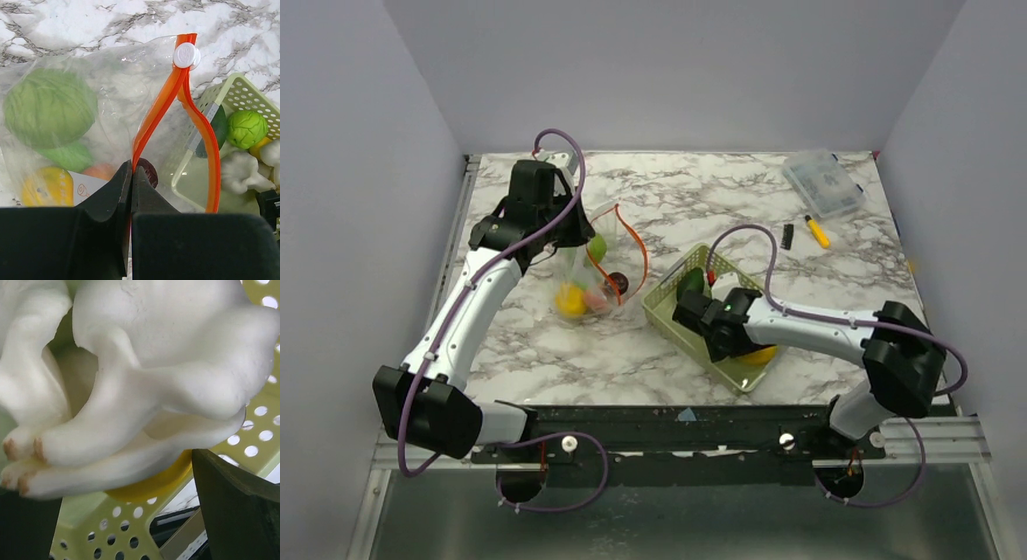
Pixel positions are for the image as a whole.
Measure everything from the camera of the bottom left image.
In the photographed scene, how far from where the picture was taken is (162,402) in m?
0.077

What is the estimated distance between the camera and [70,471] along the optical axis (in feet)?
0.264

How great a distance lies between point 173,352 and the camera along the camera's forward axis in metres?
0.085

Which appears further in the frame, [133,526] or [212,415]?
[133,526]

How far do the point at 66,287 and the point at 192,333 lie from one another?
2.10 inches

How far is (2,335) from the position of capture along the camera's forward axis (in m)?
0.096

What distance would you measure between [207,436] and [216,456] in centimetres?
3.1

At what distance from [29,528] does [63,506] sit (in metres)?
0.037

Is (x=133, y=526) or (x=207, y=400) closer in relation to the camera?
(x=207, y=400)

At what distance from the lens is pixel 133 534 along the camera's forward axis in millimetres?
182

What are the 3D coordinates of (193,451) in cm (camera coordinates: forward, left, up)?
(13.0, -2.9, -1.7)

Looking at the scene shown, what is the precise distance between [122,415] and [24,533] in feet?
0.174

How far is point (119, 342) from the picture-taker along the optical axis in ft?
0.263

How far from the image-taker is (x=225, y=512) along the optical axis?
8.1 centimetres

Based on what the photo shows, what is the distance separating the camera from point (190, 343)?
83 mm

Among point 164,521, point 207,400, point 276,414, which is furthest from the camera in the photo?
point 164,521

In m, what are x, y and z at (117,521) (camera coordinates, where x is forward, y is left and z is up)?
(0.195, 0.018, -0.083)

